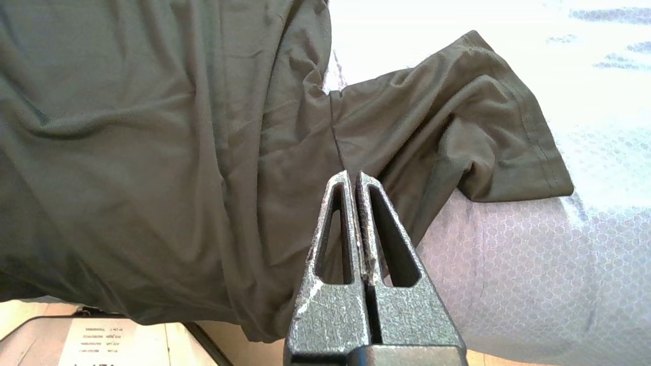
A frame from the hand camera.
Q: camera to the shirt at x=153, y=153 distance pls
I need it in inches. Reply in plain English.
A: The distance between the lens and the shirt at x=153, y=153 is 10.0 inches.
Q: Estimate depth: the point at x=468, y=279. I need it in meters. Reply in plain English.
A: Looking through the camera, the point at x=468, y=279 is about 0.243 meters away.
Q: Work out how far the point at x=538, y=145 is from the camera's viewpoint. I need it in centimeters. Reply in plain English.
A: Seen from the camera, the point at x=538, y=145 lies at a depth of 26.2 centimeters.
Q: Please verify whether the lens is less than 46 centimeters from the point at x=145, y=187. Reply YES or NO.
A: YES.
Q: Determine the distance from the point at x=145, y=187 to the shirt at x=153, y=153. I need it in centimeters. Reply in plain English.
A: Taking depth into account, the point at x=145, y=187 and the shirt at x=153, y=153 are 2.8 centimeters apart.
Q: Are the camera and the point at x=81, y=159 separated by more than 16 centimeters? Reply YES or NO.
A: YES.
